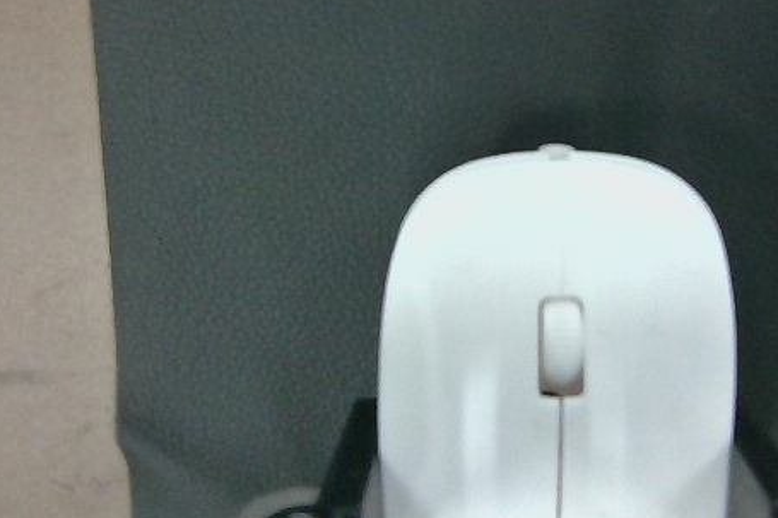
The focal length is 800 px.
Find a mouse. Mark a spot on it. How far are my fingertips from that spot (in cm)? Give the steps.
Where the fingertips would meet: at (544, 435), depth: about 16.0 cm
Mouse: at (559, 327), depth: about 12.3 cm
Forward = object depth - fingertip depth = 12.3 - 16.0 = -3.7 cm
Right of the fingertips: about 0.0 cm
Down from the fingertips: about -3.0 cm
Straight-line distance = sqrt(forward^2 + right^2 + down^2) = sqrt((-3.7)^2 + 0.0^2 + (-3.0)^2) = 4.8 cm
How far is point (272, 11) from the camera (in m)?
0.14
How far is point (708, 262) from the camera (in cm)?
12.6
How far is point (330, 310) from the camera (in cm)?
15.8
